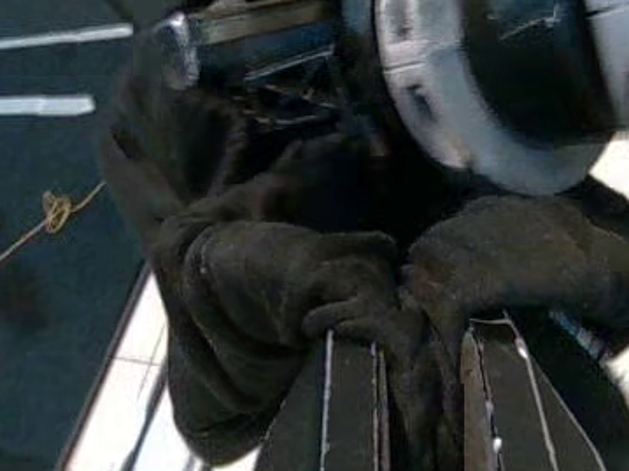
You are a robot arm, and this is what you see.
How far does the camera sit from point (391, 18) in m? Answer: 0.138 m
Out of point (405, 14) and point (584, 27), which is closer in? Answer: point (584, 27)
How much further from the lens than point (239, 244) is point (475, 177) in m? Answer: 0.034 m
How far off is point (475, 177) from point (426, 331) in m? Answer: 0.064 m
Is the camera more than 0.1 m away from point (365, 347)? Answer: no
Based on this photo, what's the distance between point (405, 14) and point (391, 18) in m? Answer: 0.004 m
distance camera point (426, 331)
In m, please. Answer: 0.089 m
